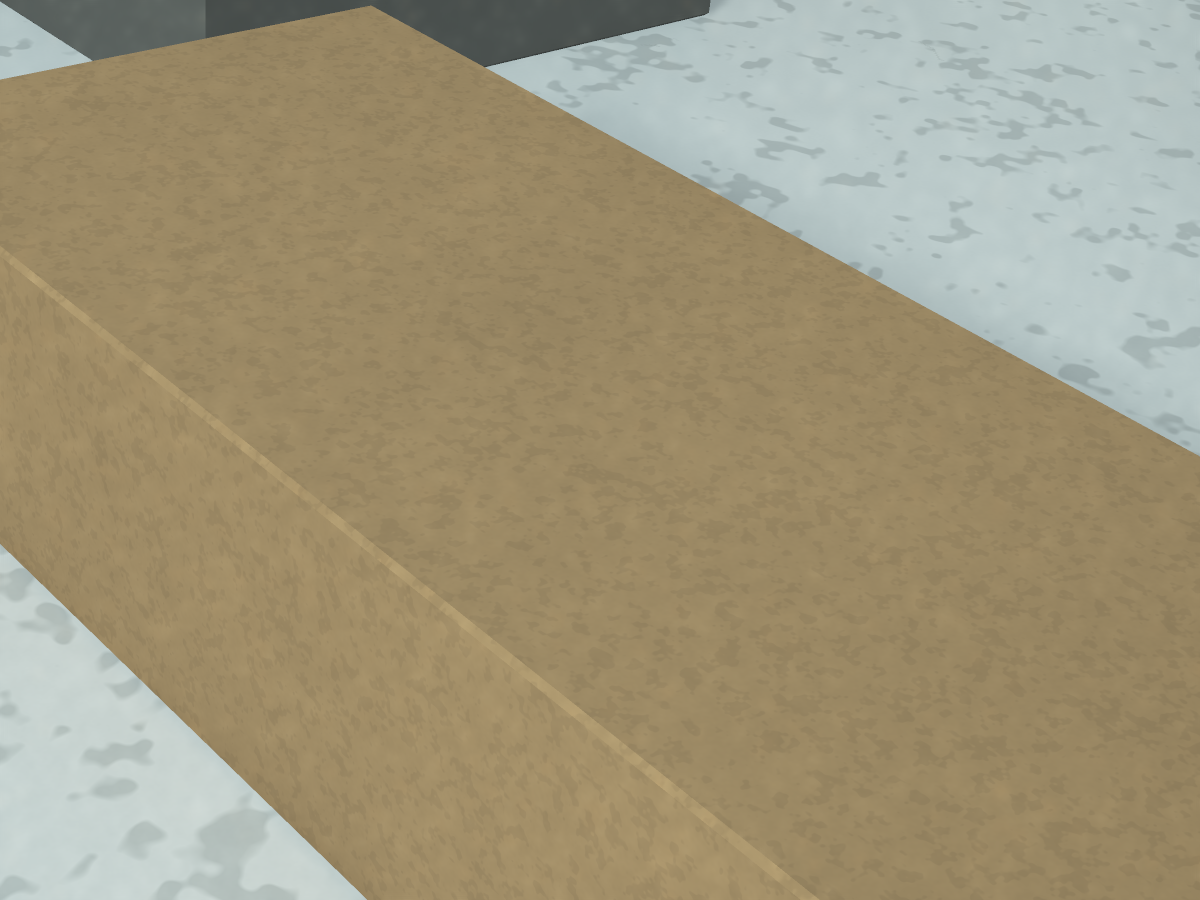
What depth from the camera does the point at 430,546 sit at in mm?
244

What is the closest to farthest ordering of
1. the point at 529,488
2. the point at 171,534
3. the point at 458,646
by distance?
the point at 458,646
the point at 529,488
the point at 171,534

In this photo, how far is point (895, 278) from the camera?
436 mm

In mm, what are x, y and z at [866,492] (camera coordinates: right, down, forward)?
(33, 5, 264)

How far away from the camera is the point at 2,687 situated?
0.977 ft

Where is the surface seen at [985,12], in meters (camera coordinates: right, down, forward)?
(0.106, -0.120, 0.581)

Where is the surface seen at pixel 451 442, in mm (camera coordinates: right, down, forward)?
(-19, -1, 264)

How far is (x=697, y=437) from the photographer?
0.888ft

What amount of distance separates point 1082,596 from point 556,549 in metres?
0.062

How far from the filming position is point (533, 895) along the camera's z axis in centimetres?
23.8

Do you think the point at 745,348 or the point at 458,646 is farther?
the point at 745,348

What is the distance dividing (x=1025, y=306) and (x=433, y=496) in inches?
8.29

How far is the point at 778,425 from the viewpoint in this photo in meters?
0.275

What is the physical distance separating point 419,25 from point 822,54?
4.40 inches

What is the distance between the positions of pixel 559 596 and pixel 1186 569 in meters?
0.078

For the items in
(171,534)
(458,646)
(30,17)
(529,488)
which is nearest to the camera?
(458,646)

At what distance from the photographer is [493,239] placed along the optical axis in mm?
313

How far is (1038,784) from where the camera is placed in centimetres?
21.9

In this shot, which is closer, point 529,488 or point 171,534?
point 529,488

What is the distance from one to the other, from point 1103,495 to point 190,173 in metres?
0.145

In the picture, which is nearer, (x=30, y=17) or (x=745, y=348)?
(x=745, y=348)

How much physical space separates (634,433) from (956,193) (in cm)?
22.6

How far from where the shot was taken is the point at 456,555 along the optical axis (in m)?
0.243
